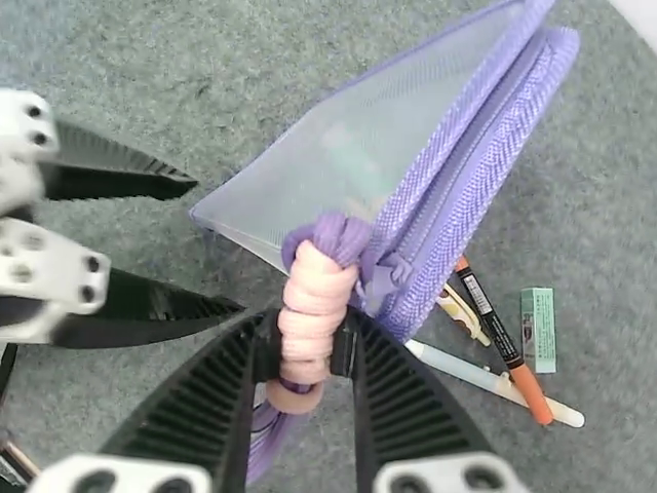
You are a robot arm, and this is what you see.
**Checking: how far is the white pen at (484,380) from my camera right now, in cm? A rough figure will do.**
I'd say 32 cm.

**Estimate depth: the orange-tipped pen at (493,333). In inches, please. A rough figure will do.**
13 in.

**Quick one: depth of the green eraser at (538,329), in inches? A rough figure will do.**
About 13 in.

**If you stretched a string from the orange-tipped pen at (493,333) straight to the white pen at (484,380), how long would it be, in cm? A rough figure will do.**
I get 3 cm.

